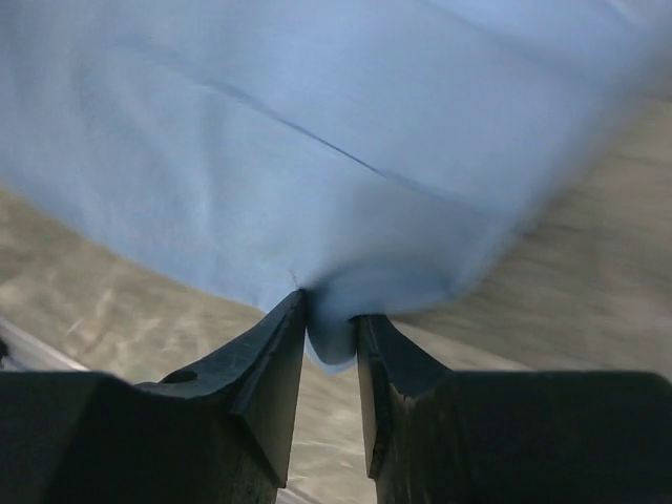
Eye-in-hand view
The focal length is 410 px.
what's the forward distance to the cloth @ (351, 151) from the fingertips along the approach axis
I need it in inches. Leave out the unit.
0.7

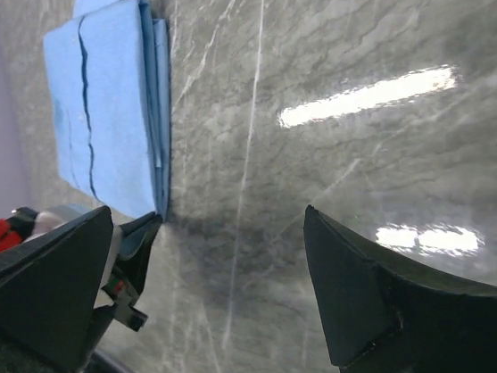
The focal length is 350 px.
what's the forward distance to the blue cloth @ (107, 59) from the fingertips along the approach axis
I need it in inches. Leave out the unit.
8.9

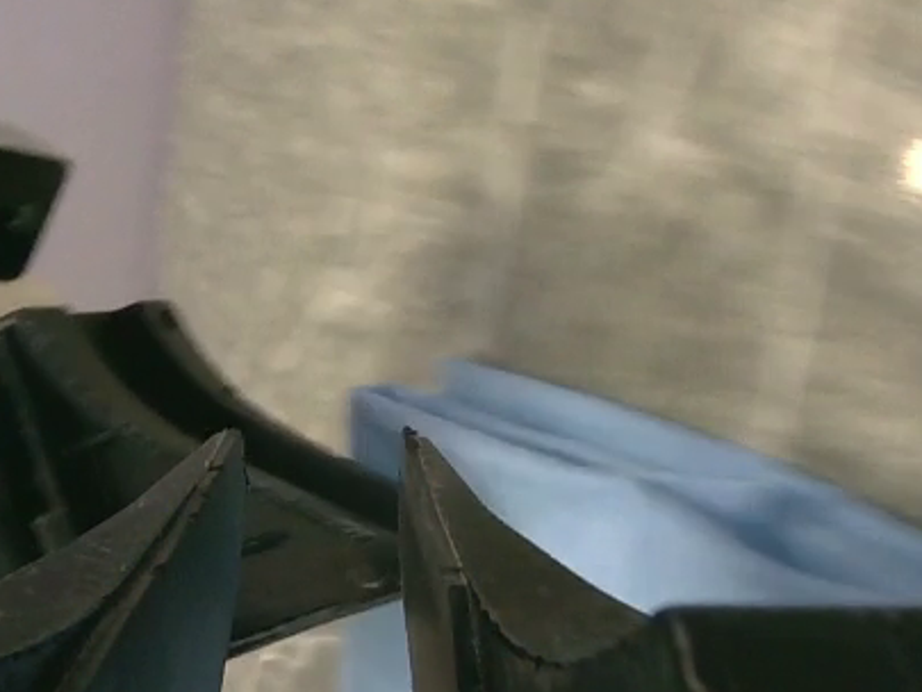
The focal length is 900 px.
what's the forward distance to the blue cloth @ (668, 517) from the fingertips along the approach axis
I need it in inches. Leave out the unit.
0.5

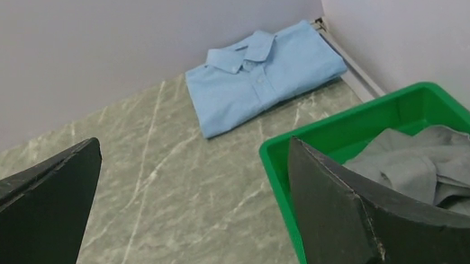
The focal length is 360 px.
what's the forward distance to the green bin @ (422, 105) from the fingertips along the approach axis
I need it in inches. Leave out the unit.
8.8

